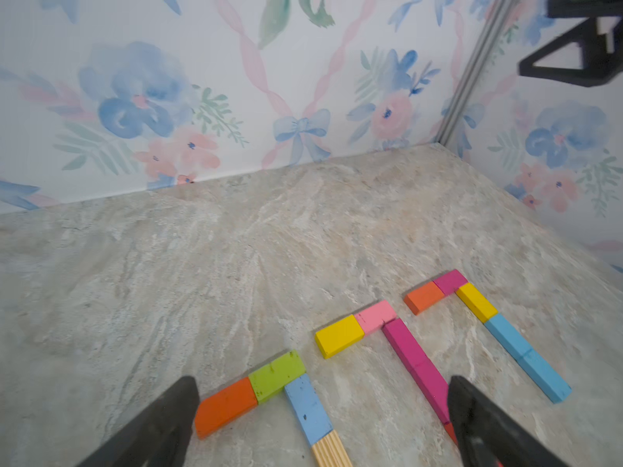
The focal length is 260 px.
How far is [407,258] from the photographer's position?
46.7 centimetres

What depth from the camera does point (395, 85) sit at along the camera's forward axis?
63.5 centimetres

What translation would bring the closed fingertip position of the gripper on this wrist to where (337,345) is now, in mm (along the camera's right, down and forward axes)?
(28, 83, 236)

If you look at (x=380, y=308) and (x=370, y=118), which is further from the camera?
(x=370, y=118)

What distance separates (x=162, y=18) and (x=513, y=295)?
0.690m

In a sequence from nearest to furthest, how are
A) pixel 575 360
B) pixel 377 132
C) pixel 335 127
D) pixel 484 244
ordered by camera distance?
1. pixel 575 360
2. pixel 484 244
3. pixel 335 127
4. pixel 377 132

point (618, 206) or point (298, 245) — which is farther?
point (618, 206)

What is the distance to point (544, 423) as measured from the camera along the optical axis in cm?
30.5

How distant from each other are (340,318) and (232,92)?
1.373 feet

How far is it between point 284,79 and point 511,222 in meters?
0.567

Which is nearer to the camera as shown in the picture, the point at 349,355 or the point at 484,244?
the point at 349,355

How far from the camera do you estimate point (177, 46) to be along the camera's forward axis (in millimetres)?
419

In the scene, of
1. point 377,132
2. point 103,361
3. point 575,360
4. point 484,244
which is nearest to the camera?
point 103,361

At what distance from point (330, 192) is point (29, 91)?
0.475m

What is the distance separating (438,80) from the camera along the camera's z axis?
2.243 feet

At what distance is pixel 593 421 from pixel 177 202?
27.04 inches

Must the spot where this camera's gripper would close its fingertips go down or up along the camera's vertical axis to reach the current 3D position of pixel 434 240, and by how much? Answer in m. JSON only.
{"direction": "up", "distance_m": 0.038}

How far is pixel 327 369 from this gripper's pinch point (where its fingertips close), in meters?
0.254

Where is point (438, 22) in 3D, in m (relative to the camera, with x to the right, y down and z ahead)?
(0.285, -0.442, 0.578)

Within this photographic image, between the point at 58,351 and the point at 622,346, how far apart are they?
2.589 ft

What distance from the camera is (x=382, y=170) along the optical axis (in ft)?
2.115

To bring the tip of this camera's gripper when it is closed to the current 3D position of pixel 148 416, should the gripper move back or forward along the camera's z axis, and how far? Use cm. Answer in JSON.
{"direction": "back", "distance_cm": 2.1}

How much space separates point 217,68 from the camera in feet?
1.501

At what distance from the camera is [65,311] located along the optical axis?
34.3 centimetres

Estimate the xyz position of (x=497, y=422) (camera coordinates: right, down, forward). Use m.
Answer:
(0.050, 0.047, 0.067)

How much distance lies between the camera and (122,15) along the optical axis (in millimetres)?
375

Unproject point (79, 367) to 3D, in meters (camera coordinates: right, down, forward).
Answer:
(-0.258, 0.140, 0.303)
